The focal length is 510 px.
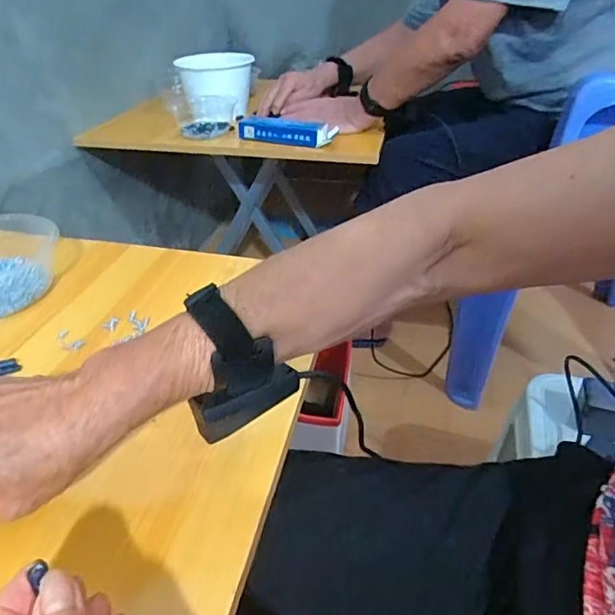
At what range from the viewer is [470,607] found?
0.352 meters

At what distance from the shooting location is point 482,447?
964 millimetres

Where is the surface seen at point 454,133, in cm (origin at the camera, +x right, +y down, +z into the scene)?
(24.0, -28.8, 84.1)

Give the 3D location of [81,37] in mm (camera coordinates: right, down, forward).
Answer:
(-411, -491, 866)

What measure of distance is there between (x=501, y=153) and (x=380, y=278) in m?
0.666

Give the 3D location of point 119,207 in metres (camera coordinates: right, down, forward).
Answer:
(-0.399, -0.213, 1.044)

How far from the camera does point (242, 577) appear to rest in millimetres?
281

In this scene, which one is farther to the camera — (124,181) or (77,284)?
(124,181)

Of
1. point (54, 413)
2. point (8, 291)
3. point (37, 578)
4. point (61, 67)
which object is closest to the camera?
point (37, 578)

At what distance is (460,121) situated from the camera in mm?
827

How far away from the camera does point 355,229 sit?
11.58 inches

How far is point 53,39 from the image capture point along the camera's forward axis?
80.7cm

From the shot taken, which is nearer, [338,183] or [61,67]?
[61,67]

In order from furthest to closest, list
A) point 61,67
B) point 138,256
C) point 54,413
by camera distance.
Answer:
point 61,67, point 138,256, point 54,413

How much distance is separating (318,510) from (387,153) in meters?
0.668

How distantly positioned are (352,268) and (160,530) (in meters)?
0.185

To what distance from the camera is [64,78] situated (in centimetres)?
84.3

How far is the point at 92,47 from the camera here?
0.895 m

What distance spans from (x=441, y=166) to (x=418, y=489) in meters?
0.649

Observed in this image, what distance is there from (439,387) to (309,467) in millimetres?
720

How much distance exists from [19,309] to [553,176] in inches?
17.44

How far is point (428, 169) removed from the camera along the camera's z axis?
899mm

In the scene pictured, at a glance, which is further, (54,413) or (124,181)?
(124,181)
